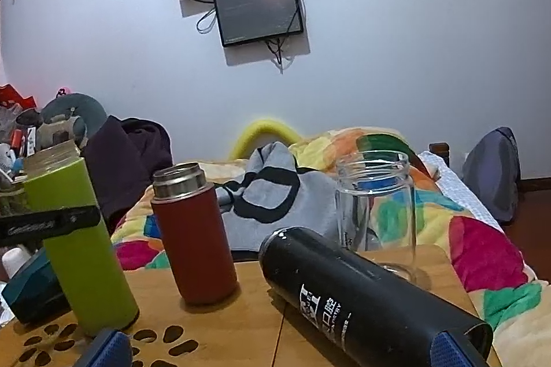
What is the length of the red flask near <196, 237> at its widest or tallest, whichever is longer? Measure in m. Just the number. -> 0.136
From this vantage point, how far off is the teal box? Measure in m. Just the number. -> 0.334
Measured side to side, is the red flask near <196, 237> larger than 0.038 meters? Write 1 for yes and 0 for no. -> 1
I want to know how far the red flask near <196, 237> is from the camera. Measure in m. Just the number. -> 0.311
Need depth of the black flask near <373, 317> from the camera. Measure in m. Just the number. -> 0.193
